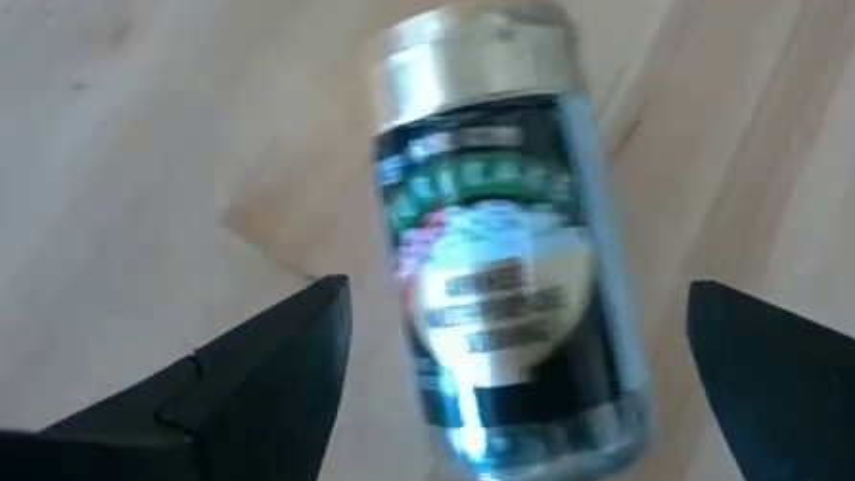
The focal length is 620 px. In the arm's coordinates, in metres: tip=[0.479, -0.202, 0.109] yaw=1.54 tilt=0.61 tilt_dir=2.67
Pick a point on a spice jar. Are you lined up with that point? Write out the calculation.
Spice jar: pixel (497, 236)
Spot straight below the gripper: (477, 306)
Error right in the image ≈ 0.004 m
Error up in the image ≈ 0.015 m
Image right, in the arm's axes = (cos(yaw), sin(yaw)) = (cos(1.54), sin(1.54)) = (0.031, 1.000)
Image up, in the arm's axes = (-sin(yaw), cos(yaw)) = (-1.000, 0.031)
Move = error right × image right + error up × image up = 0.004 × (0.031, 1.000) + 0.015 × (-1.000, 0.031) = (-0.015, 0.004) m
New position = tip + move = (0.479, -0.202) + (-0.015, 0.004) = (0.464, -0.198) m
Distance to move = √((-0.015)² + 0.004²) = 0.016 m
Lined up (within 0.02 m)? 0.016 < 0.02, so yes
